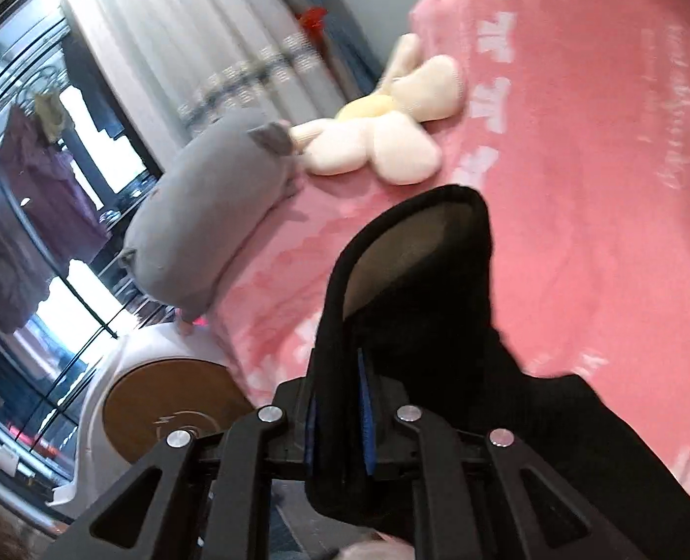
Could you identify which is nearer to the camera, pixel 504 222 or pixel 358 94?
pixel 504 222

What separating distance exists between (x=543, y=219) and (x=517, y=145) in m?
0.14

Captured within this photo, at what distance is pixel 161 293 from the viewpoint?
1.527ft

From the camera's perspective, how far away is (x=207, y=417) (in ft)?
2.06

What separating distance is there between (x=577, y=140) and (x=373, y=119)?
0.44 metres

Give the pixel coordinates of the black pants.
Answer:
(421, 303)

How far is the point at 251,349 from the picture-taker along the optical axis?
0.52m

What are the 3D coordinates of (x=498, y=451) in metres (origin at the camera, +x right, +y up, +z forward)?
(0.038, -0.042, 0.060)

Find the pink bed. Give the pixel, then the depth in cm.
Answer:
(588, 178), 34.5 cm

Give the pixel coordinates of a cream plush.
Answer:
(380, 133)

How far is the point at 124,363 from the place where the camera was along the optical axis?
49.3 cm

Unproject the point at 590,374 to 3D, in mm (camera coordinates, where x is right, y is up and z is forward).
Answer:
(282, -109, 252)

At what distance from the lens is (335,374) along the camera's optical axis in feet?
0.30

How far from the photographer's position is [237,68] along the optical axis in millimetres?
709

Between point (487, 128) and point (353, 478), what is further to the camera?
point (487, 128)

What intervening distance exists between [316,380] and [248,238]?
0.51 m

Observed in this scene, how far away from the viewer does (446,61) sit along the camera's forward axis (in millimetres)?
499

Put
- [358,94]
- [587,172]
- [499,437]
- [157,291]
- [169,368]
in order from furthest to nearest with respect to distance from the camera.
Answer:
1. [358,94]
2. [169,368]
3. [157,291]
4. [587,172]
5. [499,437]

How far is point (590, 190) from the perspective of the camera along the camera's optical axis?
0.34 metres

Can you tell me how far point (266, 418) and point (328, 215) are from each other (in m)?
0.55
